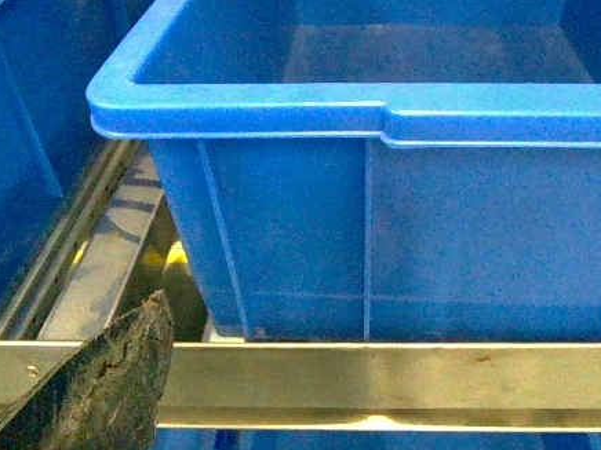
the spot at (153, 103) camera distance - 20.0 centimetres
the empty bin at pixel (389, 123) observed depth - 18.5 centimetres
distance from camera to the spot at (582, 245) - 23.6 centimetres
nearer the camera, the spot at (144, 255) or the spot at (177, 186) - The spot at (177, 186)
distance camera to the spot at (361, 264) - 26.1 centimetres
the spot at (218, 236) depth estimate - 25.8 centimetres
